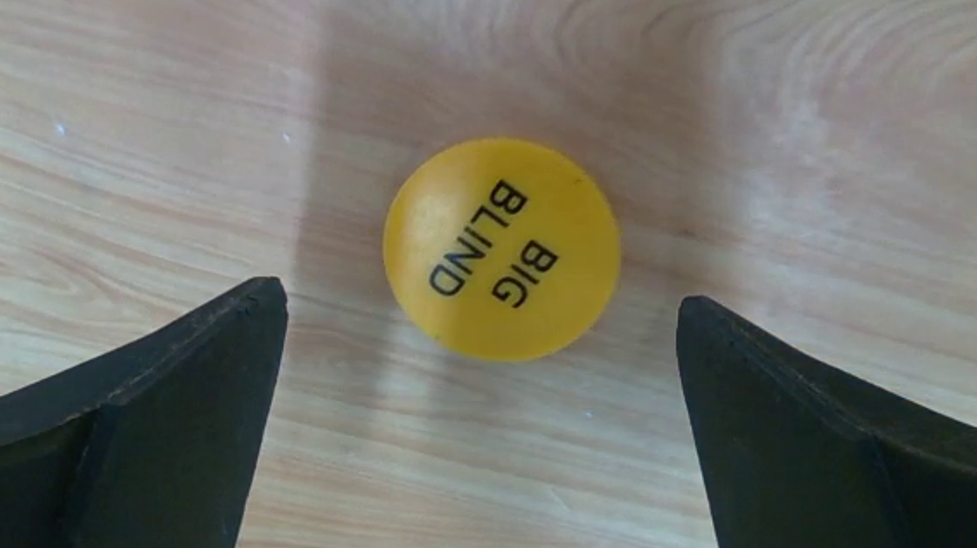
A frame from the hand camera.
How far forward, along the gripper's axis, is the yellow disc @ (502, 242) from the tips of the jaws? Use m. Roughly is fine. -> 0.01 meters
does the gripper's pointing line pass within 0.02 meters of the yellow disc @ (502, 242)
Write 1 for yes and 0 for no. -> 1
